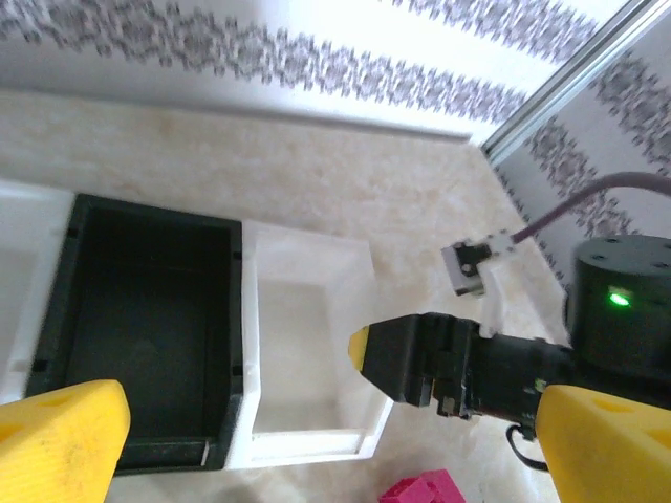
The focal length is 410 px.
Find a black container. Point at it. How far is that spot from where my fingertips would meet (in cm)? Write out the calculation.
Where the fingertips would meet: at (332, 405), depth ≈ 9.4 cm
Black container: at (143, 313), depth ≈ 34.1 cm
Forward = object depth - fingertip depth = 34.1 - 9.4 = 24.7 cm
Right of the fingertips ≈ -15.5 cm
Down from the fingertips ≈ 1.5 cm
Straight-line distance = √(forward² + right² + down²) = √(24.7² + (-15.5)² + 1.5²) = 29.2 cm
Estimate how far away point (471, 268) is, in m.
0.29
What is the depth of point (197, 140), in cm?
46.5
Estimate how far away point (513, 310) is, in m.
0.56
